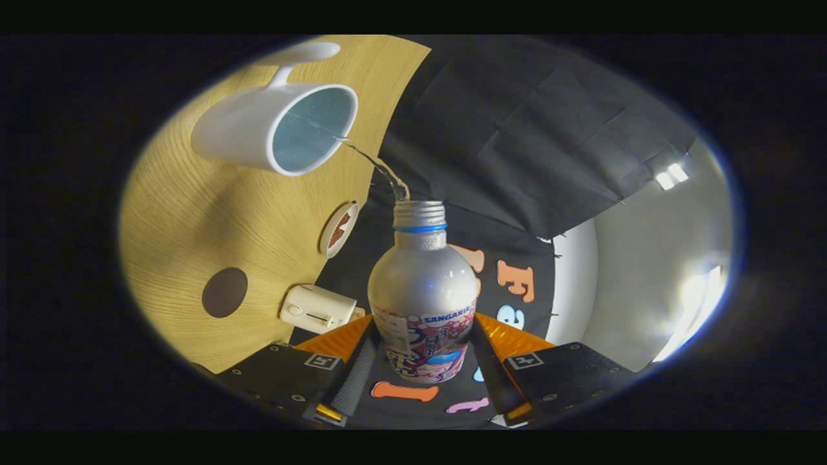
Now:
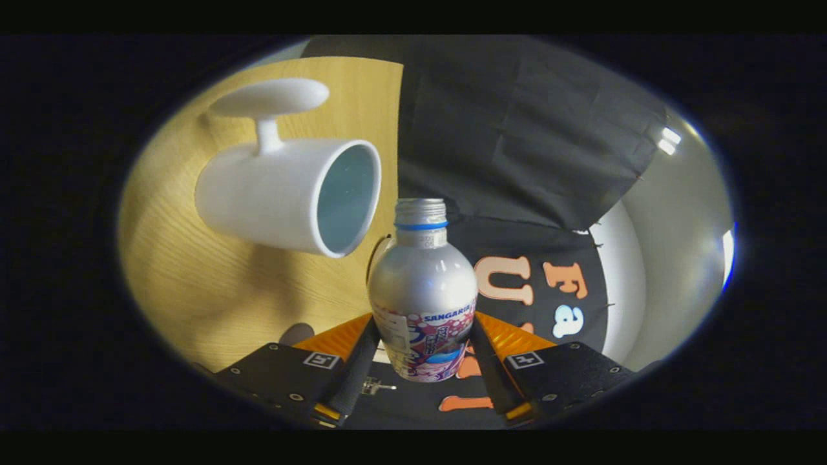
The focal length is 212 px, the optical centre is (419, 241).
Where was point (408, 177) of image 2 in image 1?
[390, 150]
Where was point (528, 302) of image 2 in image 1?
hidden
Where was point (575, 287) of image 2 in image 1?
[523, 290]
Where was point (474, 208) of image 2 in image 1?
[446, 194]
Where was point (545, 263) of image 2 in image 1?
[500, 261]
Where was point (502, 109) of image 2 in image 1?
[505, 107]
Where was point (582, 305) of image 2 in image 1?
[526, 309]
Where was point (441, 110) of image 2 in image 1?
[444, 93]
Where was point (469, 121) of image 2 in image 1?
[468, 110]
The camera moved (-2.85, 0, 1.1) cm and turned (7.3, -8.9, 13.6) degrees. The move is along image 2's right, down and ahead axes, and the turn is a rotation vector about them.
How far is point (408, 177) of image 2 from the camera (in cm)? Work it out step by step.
Match in image 1: (390, 150)
Lens distortion: too large to triangulate
Depth by eye ≈ 85.6 cm
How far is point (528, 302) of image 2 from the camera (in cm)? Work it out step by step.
Match in image 1: hidden, so can't triangulate
Depth by eye ≈ 83.1 cm
